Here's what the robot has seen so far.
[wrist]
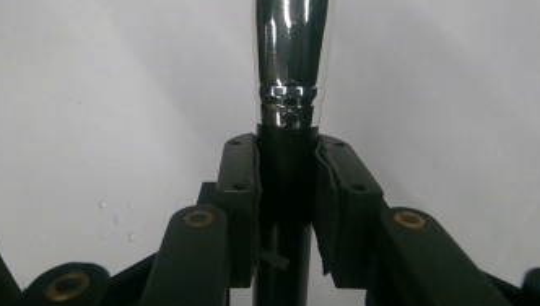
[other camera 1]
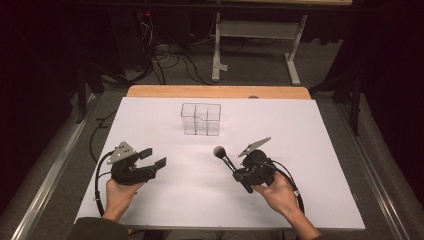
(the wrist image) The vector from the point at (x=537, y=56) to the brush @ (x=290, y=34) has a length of 15 cm.
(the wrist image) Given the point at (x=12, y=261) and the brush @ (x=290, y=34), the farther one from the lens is the point at (x=12, y=261).
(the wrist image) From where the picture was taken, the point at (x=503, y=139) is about 16 cm away.
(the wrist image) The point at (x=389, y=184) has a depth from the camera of 16 cm.
